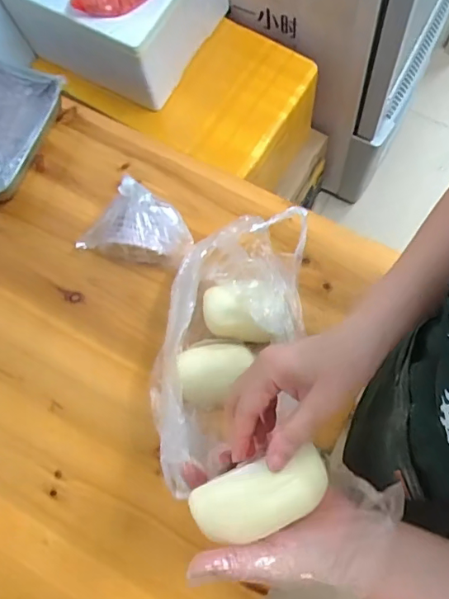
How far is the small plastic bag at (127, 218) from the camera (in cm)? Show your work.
Opposite edges: (107, 206), (181, 258)
Physical span: about 11.1 cm
Span in the image = sqrt((181 - 107)^2 + (258 - 206)^2) = 90 px
Focal length: about 500 px
Distance = focal length * physical span / span in the image = 500 * 11.1 / 90 = 61.7 cm
